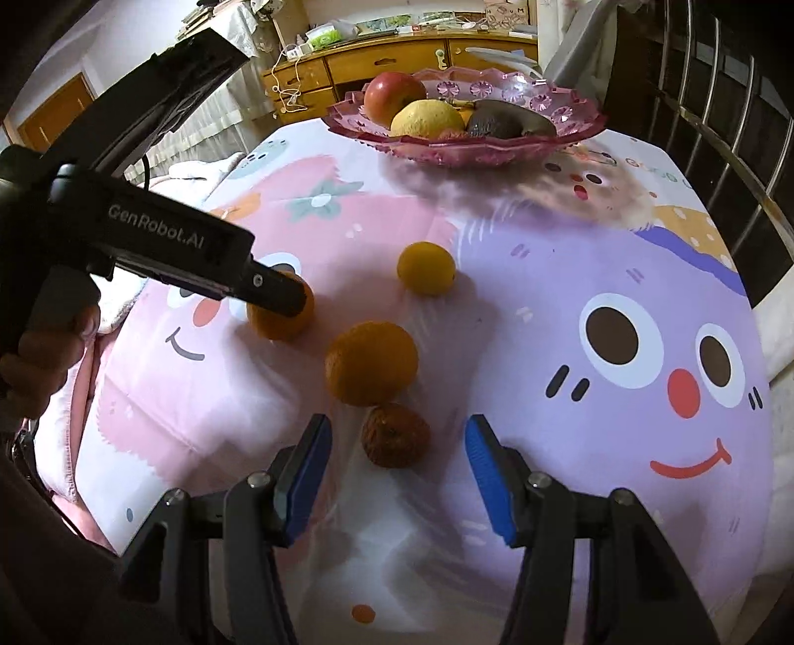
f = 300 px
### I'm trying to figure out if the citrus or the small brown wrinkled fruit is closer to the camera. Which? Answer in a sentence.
In this photo, of the citrus and the small brown wrinkled fruit, the one closer to the camera is the small brown wrinkled fruit.

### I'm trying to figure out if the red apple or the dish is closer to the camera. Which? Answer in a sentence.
In this photo, of the red apple and the dish, the one closer to the camera is the dish.

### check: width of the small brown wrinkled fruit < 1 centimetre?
nope

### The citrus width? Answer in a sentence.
To grasp the citrus, the gripper must open about 3.5 centimetres.

